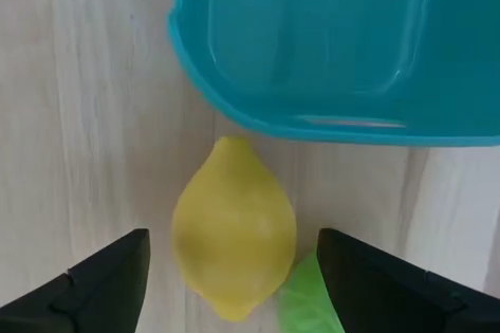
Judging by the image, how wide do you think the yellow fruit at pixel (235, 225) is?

5.0 cm

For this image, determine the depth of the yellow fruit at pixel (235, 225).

11.6 cm

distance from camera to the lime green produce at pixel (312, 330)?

12.5 cm

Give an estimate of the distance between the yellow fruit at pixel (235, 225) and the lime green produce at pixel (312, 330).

5.0 cm

